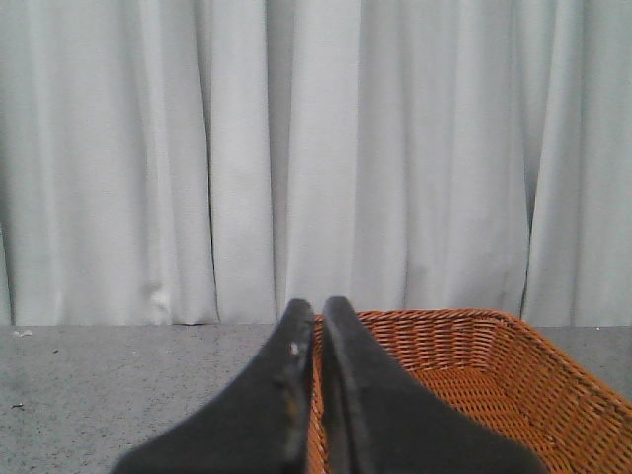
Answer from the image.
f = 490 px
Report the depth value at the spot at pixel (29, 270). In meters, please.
Approximately 0.674 m
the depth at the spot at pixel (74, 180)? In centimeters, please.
Approximately 63.8 cm
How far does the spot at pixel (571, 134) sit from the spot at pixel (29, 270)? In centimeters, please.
Approximately 75.3 cm
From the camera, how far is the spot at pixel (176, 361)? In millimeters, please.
Approximately 572 mm
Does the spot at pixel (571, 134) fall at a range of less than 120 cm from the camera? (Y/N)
Y
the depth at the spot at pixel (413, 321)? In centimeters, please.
Approximately 53.9 cm
